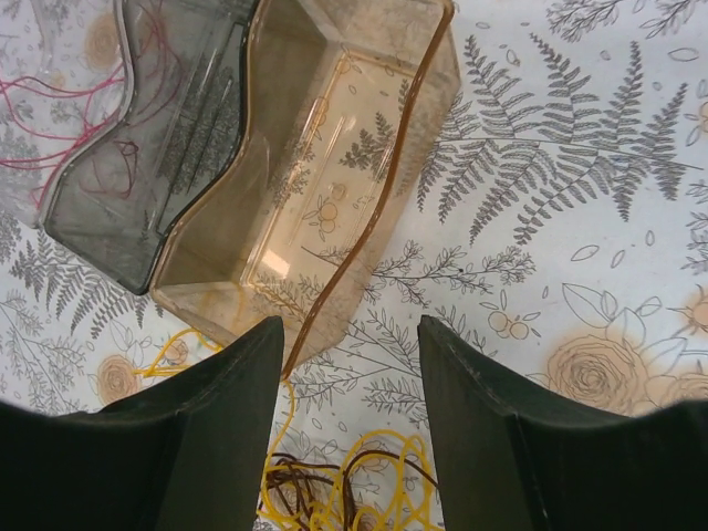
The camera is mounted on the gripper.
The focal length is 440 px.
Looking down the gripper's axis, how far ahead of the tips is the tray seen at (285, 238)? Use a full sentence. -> Along where the gripper points, the separation between its tips and the tray seen at (285, 238) is 9.3 cm.
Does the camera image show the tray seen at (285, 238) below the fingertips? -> No.
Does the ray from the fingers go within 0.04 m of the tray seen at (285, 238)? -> No.
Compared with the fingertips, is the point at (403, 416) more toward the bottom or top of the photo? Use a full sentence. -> The point at (403, 416) is nearer the bottom of the photo than the fingertips.
